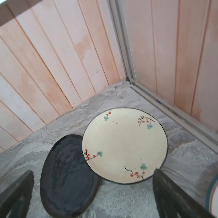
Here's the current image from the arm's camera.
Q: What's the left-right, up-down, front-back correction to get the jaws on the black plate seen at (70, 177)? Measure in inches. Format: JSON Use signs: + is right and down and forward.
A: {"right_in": -2.1, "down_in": 7.8, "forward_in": 5.4}
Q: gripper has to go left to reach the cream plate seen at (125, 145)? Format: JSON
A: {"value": false}
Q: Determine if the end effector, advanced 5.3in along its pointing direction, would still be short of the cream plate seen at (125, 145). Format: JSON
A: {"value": true}
